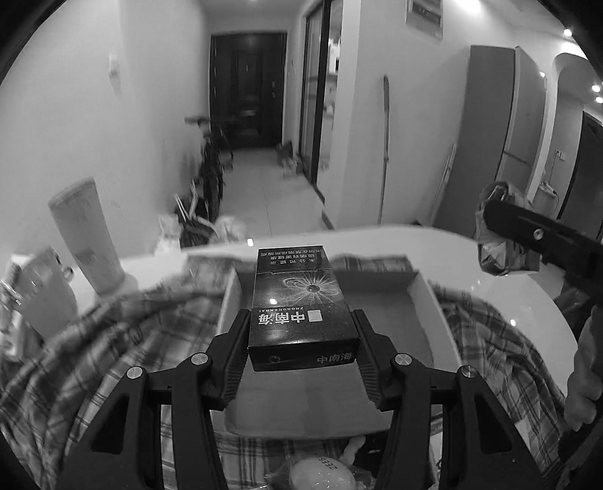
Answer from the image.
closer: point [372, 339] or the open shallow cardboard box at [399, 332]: Point [372, 339]
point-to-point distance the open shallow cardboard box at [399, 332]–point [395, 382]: 21.7 centimeters
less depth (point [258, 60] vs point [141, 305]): Point [141, 305]
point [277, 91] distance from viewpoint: 311.9 centimeters
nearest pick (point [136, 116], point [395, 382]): Point [395, 382]
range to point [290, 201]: 222.2 centimeters
